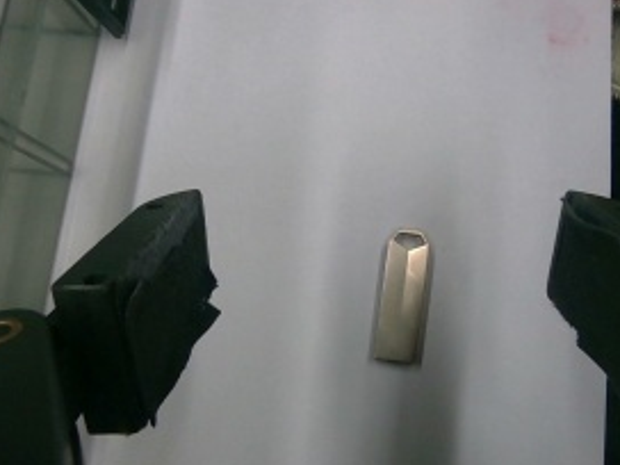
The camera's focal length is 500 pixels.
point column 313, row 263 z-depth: 149 mm
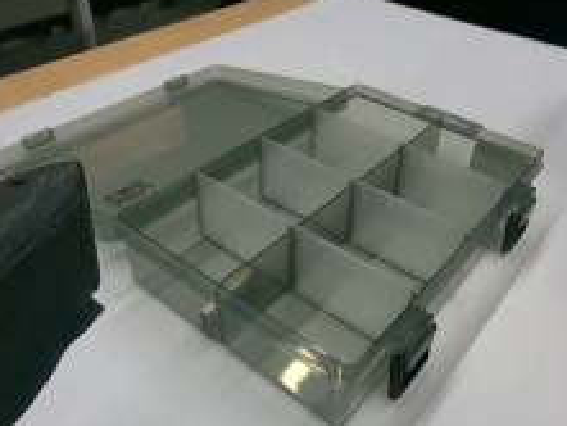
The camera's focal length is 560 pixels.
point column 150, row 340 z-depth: 251 mm
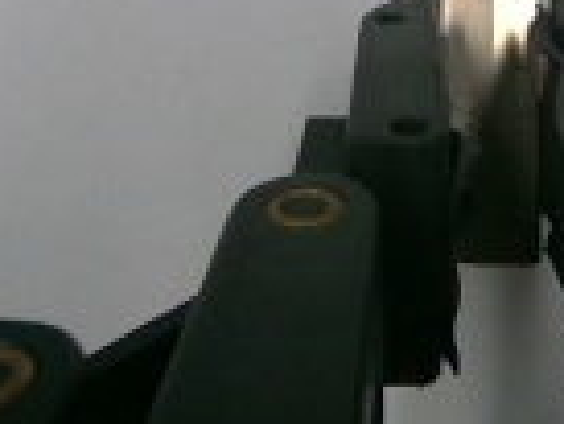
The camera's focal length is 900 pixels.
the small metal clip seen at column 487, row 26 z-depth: 95 mm
